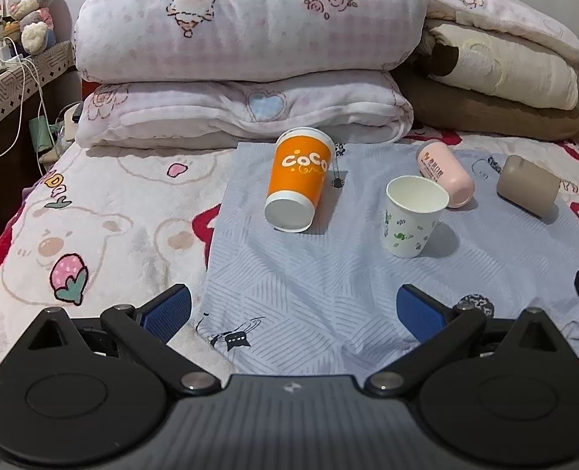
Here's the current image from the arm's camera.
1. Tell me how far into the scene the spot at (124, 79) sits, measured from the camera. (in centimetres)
45.6 centimetres, roughly.
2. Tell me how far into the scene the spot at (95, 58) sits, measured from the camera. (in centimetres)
40.4 centimetres, roughly.
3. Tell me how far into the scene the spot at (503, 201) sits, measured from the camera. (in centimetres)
45.2 centimetres, roughly.
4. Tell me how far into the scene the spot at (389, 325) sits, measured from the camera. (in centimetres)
30.3 centimetres, roughly.
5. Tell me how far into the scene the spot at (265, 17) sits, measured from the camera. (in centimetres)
40.7 centimetres, roughly.
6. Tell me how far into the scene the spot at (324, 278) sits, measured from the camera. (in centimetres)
35.1 centimetres, roughly.
